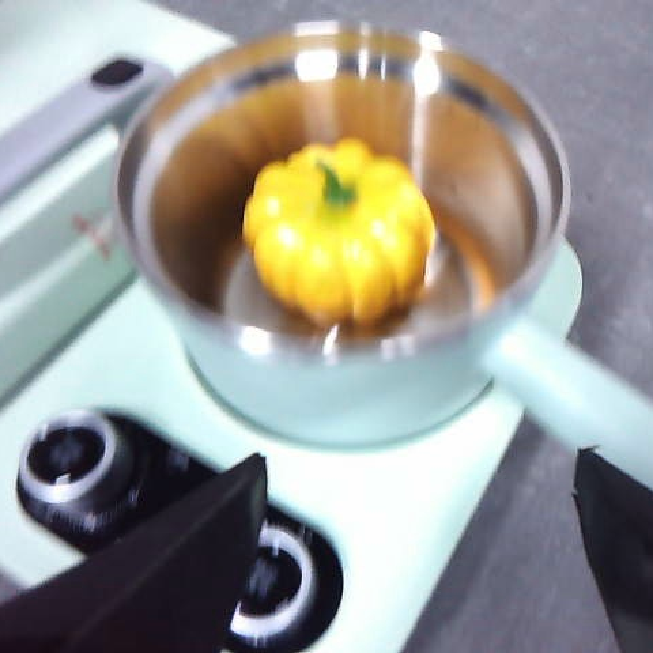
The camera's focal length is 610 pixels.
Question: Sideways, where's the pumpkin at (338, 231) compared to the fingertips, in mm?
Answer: Left by 33 millimeters

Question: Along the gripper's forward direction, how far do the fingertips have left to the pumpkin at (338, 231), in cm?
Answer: Around 13.9 centimeters

